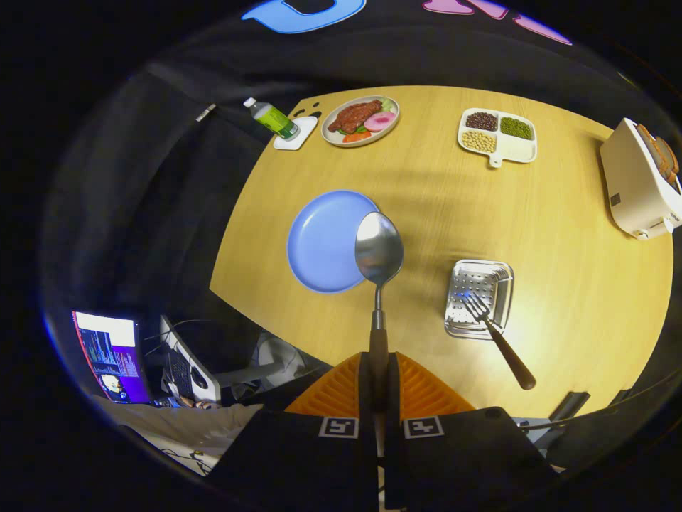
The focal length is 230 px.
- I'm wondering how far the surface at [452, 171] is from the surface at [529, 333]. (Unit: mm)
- 335 millimetres
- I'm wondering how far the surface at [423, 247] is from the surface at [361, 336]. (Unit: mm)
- 195 millimetres
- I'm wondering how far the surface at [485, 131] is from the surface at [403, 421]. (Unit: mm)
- 494 millimetres
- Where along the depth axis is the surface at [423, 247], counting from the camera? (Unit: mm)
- 347 millimetres
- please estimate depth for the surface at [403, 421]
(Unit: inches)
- 2.4 inches
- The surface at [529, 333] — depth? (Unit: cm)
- 23.3 centimetres
